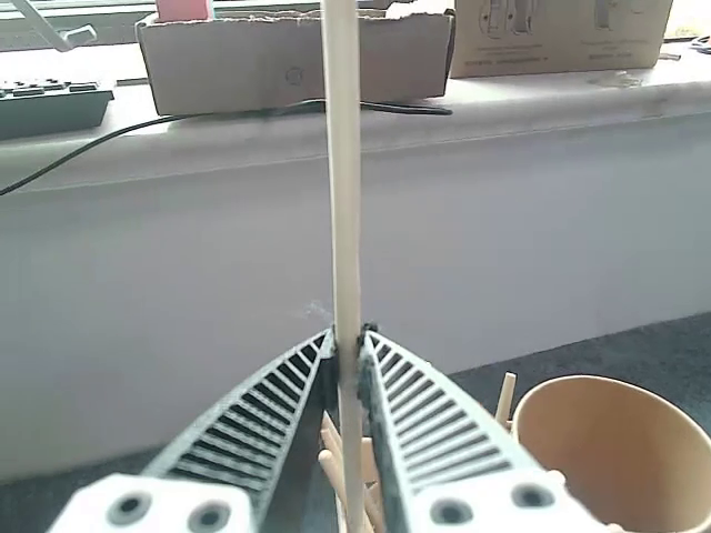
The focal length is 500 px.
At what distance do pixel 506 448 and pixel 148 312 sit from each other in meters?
0.33

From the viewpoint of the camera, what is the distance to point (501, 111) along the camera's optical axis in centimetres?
34.6

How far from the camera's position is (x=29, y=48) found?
55.3 centimetres

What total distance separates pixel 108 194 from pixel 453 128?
228 mm

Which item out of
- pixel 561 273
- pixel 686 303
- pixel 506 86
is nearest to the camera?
pixel 506 86

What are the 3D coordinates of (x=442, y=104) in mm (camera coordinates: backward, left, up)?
(-334, -58, 109)

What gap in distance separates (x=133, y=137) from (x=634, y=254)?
45.4cm

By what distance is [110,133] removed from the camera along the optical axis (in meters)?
0.28

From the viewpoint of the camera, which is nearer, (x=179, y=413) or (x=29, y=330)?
(x=29, y=330)

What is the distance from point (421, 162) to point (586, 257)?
0.21 metres

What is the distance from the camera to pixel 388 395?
0.10 meters

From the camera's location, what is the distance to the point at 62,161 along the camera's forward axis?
0.27 metres

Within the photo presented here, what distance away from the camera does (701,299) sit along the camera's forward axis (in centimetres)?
55.5

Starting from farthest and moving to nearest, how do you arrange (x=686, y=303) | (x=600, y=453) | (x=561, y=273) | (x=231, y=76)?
(x=686, y=303)
(x=561, y=273)
(x=231, y=76)
(x=600, y=453)

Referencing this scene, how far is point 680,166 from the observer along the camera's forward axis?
0.45m

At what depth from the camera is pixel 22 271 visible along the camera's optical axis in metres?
0.33

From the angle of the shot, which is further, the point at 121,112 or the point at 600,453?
the point at 121,112

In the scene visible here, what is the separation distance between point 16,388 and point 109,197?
17.0 centimetres

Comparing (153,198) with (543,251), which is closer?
(153,198)

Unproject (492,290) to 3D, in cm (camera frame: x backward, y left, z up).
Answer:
(-45.8, -12.6, -2.1)

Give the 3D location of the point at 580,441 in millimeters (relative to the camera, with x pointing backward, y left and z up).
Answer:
(-237, -106, -82)

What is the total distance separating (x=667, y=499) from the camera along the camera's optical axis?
0.21m

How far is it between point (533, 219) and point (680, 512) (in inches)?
10.80
